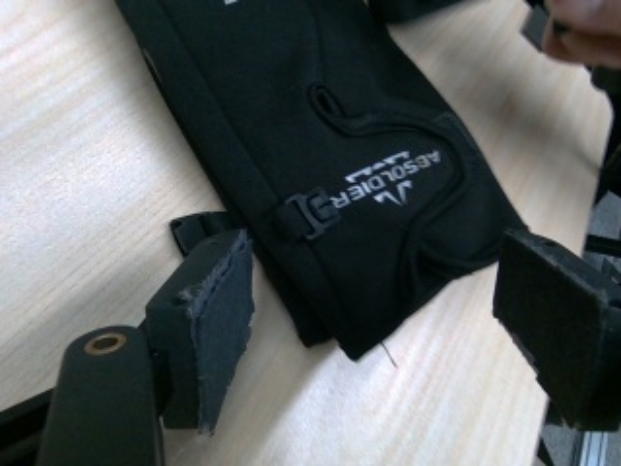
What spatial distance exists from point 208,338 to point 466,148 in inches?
5.50

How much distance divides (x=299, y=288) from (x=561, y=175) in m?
0.181

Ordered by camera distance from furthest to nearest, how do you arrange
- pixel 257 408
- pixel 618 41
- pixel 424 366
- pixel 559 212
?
pixel 559 212
pixel 618 41
pixel 424 366
pixel 257 408

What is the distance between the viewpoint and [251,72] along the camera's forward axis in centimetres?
14.2

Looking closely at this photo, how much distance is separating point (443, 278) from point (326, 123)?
71mm

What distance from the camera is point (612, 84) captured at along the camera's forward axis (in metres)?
0.188

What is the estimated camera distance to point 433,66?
210 millimetres

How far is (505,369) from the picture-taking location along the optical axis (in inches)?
6.30

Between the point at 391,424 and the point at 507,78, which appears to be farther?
the point at 507,78

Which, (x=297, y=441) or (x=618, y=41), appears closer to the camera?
(x=297, y=441)

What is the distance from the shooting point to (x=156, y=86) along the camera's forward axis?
0.461ft

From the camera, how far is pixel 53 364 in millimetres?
103

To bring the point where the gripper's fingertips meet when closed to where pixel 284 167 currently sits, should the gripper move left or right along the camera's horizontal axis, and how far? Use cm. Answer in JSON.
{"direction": "left", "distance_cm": 2.5}

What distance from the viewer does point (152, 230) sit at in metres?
0.124

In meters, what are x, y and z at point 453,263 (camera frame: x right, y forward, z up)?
(0.053, 0.153, -0.011)

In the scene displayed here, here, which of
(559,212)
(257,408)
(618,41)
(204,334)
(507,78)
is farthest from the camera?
(507,78)

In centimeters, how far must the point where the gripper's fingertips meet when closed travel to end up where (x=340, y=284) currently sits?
2.5

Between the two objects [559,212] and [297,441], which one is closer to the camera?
[297,441]

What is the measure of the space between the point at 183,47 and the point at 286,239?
0.239 feet

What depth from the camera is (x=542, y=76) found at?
25.8 centimetres

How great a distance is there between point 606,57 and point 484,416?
16.2 cm

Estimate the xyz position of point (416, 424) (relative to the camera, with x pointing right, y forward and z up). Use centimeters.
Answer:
(3.5, 13.7, -6.3)

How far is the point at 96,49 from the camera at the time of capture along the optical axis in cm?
13.7

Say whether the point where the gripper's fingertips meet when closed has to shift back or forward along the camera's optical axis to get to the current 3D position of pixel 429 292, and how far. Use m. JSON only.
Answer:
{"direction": "forward", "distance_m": 0.037}

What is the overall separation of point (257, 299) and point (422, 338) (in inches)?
2.45

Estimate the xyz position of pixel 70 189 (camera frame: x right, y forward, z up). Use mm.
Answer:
(-65, 119, 12)

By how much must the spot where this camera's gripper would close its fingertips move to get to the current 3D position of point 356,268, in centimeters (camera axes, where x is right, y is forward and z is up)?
(-0.2, 2.5, -0.4)
